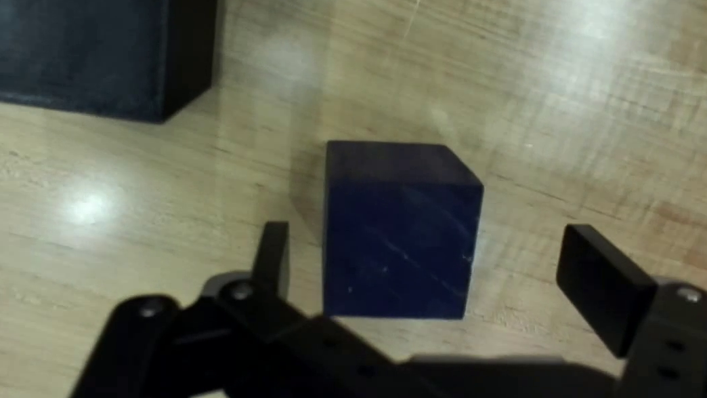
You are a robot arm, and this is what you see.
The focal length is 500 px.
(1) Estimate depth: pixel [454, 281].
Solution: About 16.8cm.
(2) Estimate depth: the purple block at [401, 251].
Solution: About 16.4cm.
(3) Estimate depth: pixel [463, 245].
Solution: About 16.3cm.
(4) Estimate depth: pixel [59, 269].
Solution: About 21.9cm.
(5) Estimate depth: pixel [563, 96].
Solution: About 20.2cm.
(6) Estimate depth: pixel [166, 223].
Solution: About 21.3cm.
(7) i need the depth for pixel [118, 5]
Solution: About 11.9cm.
